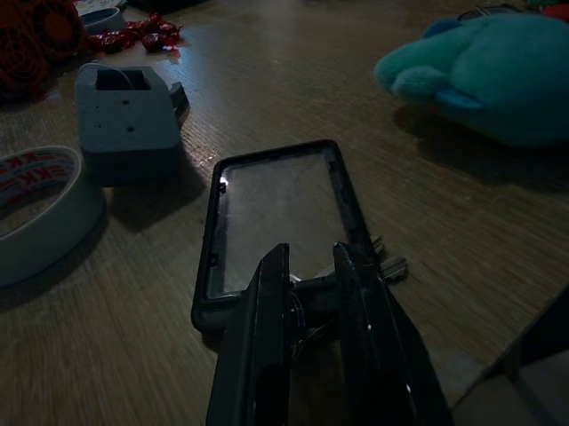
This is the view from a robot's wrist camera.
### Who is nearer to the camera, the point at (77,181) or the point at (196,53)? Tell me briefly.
That would be the point at (77,181).

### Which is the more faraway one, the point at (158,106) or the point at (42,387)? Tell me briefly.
That's the point at (158,106).

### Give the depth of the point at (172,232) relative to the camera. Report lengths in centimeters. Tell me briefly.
About 16.6 cm from the camera.

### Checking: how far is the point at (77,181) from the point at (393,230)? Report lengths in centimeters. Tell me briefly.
Roughly 14.9 cm in a straight line.

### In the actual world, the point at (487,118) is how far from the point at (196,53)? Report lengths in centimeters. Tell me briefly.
approx 28.5 cm

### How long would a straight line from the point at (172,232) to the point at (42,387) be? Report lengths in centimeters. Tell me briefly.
The distance is about 7.5 cm.

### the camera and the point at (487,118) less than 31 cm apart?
yep

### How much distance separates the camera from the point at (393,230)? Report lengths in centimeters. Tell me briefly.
Roughly 14.4 cm.

